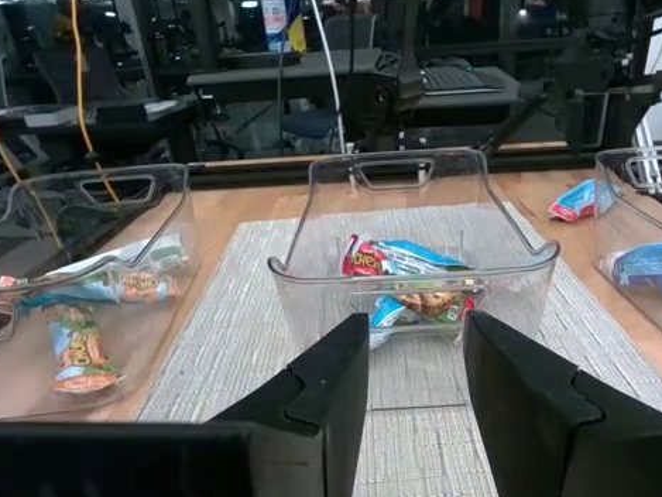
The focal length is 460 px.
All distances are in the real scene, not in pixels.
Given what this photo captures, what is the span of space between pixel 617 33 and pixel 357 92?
52.7cm

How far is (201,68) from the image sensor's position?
1.14 m

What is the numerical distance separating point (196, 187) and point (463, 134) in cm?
56.9

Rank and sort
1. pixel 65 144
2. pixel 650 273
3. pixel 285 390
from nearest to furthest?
1. pixel 285 390
2. pixel 650 273
3. pixel 65 144

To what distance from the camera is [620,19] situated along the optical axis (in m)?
0.47

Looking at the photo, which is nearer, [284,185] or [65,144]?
[284,185]

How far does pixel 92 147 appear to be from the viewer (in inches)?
73.96

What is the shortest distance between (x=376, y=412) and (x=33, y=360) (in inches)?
11.37

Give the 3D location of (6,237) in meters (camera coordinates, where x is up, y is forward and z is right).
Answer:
(0.011, 0.505, -0.333)

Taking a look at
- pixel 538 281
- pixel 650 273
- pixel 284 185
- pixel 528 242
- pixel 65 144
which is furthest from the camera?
pixel 65 144

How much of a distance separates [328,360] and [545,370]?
0.04m

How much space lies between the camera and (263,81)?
3.383ft

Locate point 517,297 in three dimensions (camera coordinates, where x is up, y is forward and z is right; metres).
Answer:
(-0.028, 0.254, 0.108)

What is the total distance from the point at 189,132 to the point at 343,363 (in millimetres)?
2170

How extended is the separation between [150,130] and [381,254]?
5.880 ft

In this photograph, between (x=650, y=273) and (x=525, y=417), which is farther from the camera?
(x=650, y=273)

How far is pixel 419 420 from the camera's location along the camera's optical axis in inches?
11.25

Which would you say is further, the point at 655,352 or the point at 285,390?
the point at 655,352

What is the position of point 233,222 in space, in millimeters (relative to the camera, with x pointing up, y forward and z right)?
(35, 635, -129)

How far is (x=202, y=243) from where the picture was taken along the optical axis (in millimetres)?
580

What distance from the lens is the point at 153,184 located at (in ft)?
1.72

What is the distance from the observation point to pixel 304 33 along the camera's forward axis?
1.27m

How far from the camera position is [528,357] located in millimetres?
76
